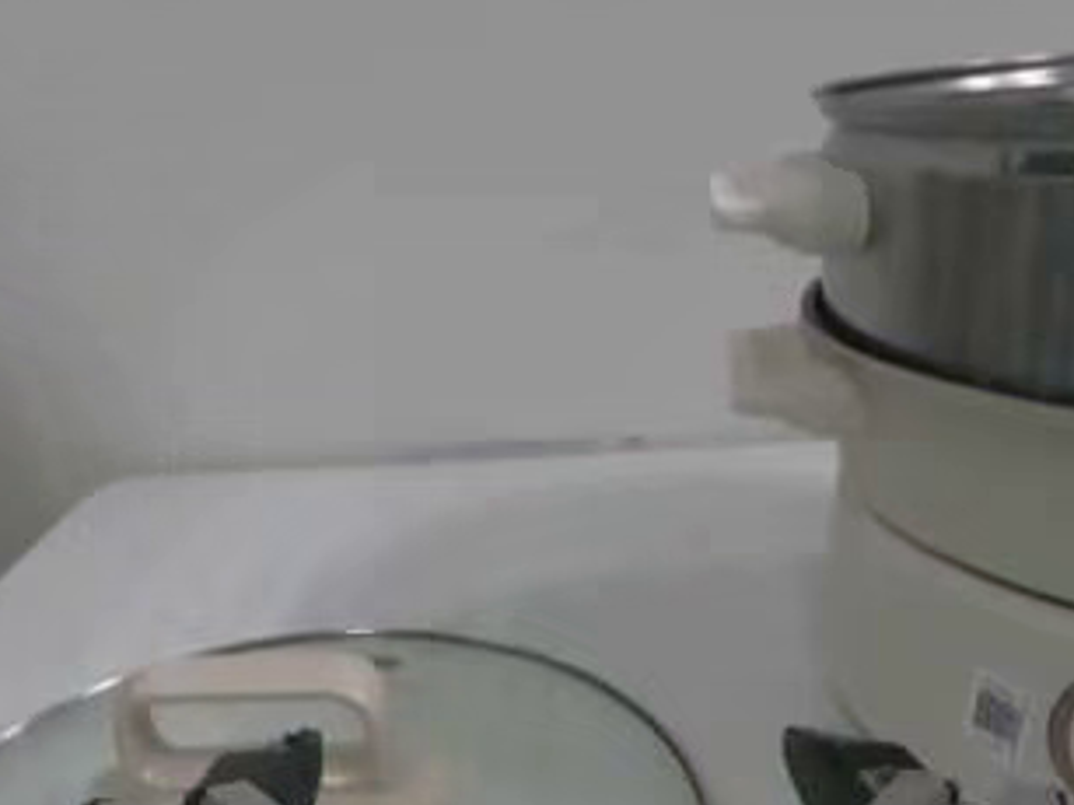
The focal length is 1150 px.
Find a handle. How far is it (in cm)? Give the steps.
Pixel: (792, 197)
Edges: (711, 204), (869, 204)
Size in pixels = 869 - 711 = 158 px
True size ~ 4.6 cm
Depth = focal length * true size / size in pixels = 1150 * 4.6 / 158 = 33.5 cm
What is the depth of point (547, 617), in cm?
52.2
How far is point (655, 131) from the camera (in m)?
0.656
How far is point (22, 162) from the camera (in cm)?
68.7
